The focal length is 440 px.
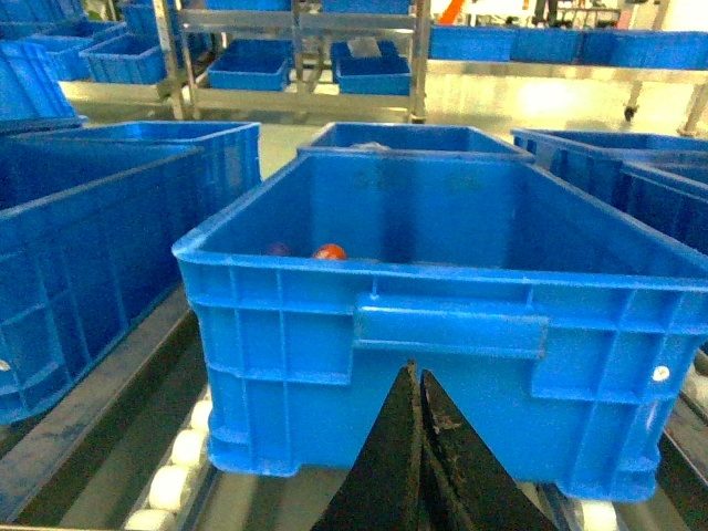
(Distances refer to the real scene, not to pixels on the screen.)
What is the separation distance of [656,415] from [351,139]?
89.2 cm

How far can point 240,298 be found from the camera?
250 millimetres

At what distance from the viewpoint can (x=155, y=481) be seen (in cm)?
30.7

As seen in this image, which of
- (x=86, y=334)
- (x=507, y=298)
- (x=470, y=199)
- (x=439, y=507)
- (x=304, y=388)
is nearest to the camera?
(x=439, y=507)

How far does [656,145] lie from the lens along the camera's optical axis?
981mm

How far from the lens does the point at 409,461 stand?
0.066m

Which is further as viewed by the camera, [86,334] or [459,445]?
[86,334]

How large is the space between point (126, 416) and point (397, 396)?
0.355 meters

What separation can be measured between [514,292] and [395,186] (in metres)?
0.418

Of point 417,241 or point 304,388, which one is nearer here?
point 304,388

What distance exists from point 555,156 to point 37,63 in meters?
1.107

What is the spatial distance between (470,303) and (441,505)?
17.8 cm

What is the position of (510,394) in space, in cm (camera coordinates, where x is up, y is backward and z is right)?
(-7.2, -26.8, 9.0)

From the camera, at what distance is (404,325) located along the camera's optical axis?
23.7cm

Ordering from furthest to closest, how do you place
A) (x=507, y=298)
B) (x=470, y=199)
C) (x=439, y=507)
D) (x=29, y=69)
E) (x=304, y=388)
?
(x=29, y=69) > (x=470, y=199) > (x=304, y=388) > (x=507, y=298) > (x=439, y=507)

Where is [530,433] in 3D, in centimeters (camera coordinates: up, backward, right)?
(-10.0, -28.2, 10.7)

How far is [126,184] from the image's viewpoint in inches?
18.10

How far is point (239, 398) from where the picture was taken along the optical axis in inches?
11.23

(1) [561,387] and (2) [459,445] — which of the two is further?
(1) [561,387]

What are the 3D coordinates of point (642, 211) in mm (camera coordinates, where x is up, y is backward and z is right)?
(87, -596, 377)

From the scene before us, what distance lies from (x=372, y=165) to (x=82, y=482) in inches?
18.87

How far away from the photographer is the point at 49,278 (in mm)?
352

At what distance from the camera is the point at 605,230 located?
369mm
